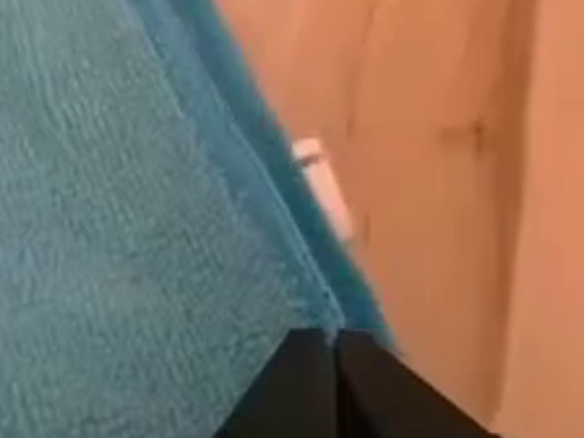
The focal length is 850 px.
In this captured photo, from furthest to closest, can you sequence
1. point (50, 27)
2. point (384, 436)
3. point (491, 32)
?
point (491, 32)
point (50, 27)
point (384, 436)

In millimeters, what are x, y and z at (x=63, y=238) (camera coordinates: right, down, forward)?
(-37, 3, 134)

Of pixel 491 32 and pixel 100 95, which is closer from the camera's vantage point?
pixel 100 95

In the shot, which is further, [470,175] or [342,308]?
[470,175]

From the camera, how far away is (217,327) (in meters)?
0.132

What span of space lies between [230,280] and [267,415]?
58 mm

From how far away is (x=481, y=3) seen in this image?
6.83 inches

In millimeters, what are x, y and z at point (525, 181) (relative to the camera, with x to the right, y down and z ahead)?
(44, -7, 159)

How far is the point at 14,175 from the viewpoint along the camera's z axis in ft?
0.448

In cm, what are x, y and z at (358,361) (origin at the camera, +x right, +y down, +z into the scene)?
(0.7, 1.6, 9.4)

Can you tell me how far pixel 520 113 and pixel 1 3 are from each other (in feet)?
0.326

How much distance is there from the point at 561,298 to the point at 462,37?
0.181 feet

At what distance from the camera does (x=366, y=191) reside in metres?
0.153

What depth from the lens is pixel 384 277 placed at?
0.483 feet

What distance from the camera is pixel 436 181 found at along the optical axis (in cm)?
15.6

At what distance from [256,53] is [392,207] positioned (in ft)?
0.128

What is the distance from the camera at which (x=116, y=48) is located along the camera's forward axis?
0.148 metres

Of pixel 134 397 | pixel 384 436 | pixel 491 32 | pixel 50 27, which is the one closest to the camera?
pixel 384 436

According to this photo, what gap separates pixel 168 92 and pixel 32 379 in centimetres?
5.4

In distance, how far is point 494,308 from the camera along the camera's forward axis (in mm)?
149

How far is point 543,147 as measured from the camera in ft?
0.535

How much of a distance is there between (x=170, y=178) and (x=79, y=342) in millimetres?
31

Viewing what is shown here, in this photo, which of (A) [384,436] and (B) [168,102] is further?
(B) [168,102]
